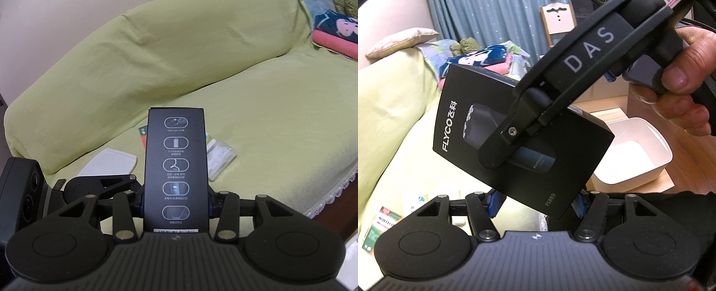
**Depth order question: does the black FLYCO shaver box at (176, 165) come after the white lid at (109, 163) going away from the camera?**
No

**What's the depth to the green-covered sofa at (261, 105)? Report lengths in cm.**
49.4cm

**As seen in the photo, which lies farther from the camera: the surface at (293, 31) or the surface at (251, 109)?**
The surface at (293, 31)

**Depth-wise, the surface at (84, 110) or the surface at (198, 189): which comes first?**
The surface at (198, 189)

**Please report the distance between the lens and the surface at (99, 97). Report lengths in cm.**
67.0cm

